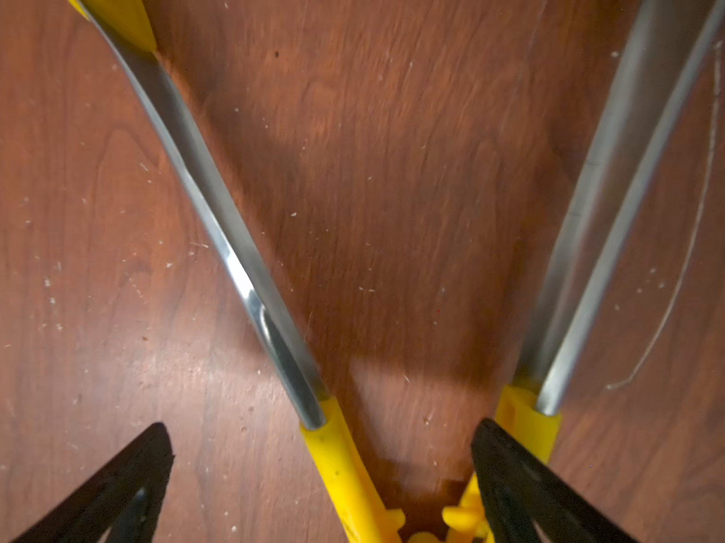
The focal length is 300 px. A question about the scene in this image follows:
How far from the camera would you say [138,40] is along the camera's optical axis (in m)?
0.094

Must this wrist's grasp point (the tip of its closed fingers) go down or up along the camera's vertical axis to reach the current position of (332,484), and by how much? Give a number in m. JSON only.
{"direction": "down", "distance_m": 0.022}

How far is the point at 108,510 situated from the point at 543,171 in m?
0.154

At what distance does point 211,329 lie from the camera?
0.118 m

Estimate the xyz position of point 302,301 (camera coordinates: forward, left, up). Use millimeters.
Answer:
(118, 24, -11)

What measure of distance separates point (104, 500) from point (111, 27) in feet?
0.409

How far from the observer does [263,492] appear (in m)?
0.132

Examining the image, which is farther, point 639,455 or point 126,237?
point 639,455

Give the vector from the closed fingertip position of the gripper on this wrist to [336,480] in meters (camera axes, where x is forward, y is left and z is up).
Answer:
(0.014, -0.002, -0.020)

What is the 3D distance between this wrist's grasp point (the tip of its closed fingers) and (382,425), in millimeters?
39

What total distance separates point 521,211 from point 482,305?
0.034 m

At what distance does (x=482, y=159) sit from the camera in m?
0.112

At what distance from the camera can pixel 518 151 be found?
11.2 cm

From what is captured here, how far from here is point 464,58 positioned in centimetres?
10.6

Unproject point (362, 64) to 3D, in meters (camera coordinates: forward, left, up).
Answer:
(0.104, 0.001, 0.066)

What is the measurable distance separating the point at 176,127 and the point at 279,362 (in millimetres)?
82

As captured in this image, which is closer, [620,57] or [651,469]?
[620,57]

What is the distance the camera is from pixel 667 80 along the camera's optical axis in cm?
10.9

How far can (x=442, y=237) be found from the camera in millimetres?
116

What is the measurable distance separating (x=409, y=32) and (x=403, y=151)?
0.117 feet

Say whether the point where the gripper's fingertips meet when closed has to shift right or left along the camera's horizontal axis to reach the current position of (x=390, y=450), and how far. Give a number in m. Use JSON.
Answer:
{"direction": "right", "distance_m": 0.022}

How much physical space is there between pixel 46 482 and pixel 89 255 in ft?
0.355

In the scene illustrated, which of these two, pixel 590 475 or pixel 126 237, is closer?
pixel 126 237

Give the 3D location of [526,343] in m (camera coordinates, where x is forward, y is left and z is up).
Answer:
(0.121, -0.059, -0.024)

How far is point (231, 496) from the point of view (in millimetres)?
132
